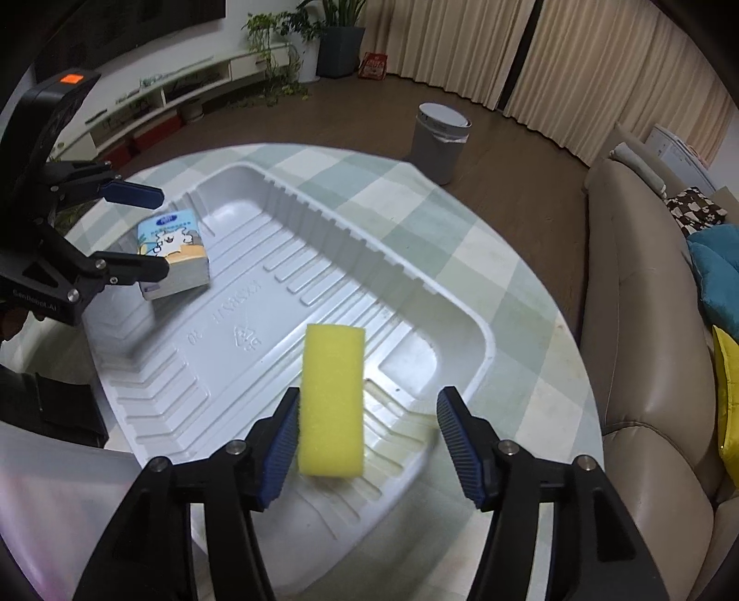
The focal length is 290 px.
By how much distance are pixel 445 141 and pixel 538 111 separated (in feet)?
5.61

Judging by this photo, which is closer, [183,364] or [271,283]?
[183,364]

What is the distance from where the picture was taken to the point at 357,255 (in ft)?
0.61

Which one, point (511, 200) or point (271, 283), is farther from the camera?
point (511, 200)

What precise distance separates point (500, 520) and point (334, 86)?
242.1 cm

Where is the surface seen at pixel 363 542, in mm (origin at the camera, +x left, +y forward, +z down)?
(4, 118, 120)

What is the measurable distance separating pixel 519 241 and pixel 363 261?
0.95 metres

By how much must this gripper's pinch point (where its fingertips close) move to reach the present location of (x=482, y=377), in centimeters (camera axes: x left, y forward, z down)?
(-5.8, 1.1, -0.7)

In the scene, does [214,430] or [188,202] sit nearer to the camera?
[214,430]

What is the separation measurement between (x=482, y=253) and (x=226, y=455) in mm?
232

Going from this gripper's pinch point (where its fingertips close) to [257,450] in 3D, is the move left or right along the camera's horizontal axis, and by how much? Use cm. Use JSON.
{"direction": "left", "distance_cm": 3.3}

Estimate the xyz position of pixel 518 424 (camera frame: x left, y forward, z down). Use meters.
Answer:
(-0.097, 0.158, 0.068)

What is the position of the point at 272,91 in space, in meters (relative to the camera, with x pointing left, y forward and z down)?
(0.702, 1.436, -1.638)

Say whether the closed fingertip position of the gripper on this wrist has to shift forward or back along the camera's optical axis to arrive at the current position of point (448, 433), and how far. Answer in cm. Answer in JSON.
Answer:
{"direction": "back", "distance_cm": 3.5}

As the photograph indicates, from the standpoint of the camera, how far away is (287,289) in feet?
0.61

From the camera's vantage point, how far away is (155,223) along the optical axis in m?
0.17

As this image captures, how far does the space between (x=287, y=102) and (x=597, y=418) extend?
2.05m

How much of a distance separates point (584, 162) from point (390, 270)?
8.563 ft

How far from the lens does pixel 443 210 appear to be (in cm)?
24.8

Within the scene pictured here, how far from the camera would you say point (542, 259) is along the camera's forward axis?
88.2cm

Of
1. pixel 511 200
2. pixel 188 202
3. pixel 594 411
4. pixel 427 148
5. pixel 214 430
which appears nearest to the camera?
pixel 214 430

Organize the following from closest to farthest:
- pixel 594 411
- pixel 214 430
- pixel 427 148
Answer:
1. pixel 214 430
2. pixel 594 411
3. pixel 427 148

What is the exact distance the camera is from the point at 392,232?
8.88 inches

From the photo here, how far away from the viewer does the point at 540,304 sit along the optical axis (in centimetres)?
20.8

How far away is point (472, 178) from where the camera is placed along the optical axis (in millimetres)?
1078

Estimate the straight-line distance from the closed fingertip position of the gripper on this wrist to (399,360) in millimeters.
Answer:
46

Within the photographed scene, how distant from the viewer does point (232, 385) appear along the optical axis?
5.95 inches
